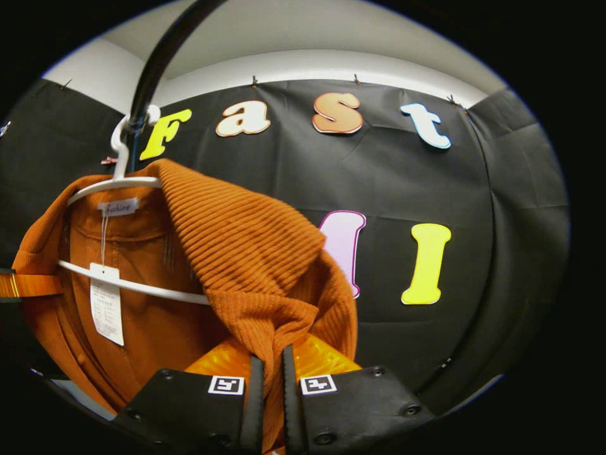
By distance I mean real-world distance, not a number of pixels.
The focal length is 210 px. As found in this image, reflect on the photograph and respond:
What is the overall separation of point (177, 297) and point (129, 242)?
0.219ft

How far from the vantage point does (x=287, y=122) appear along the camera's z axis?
67.6 centimetres

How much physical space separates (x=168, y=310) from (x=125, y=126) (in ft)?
0.668

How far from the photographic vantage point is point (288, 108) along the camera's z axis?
0.690 meters

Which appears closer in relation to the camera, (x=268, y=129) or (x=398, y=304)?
(x=398, y=304)

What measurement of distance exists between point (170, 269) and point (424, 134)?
2.982 feet

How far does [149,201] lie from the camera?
117 millimetres

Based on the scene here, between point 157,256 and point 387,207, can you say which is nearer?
point 157,256

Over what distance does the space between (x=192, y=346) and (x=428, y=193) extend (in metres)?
0.752

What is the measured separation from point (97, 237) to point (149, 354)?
0.128 m

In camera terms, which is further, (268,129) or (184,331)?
(268,129)

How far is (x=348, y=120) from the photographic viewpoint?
66.1 cm

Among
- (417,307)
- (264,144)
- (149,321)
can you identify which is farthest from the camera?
(264,144)

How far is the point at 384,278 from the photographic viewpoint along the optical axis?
22.07 inches

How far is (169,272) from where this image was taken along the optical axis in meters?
0.117

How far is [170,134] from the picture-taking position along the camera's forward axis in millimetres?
706

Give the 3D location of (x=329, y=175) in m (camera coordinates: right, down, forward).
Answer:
(0.090, -0.189, 0.629)

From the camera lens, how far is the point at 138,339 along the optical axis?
4.07 inches

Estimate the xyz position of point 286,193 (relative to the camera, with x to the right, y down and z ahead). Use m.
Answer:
(-0.050, -0.120, 0.625)

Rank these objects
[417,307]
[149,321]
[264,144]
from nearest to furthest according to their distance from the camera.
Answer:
1. [149,321]
2. [417,307]
3. [264,144]

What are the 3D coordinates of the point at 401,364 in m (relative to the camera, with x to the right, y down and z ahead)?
(0.395, 0.552, 0.508)

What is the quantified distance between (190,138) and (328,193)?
2.102 feet

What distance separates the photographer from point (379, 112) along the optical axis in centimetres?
65.7
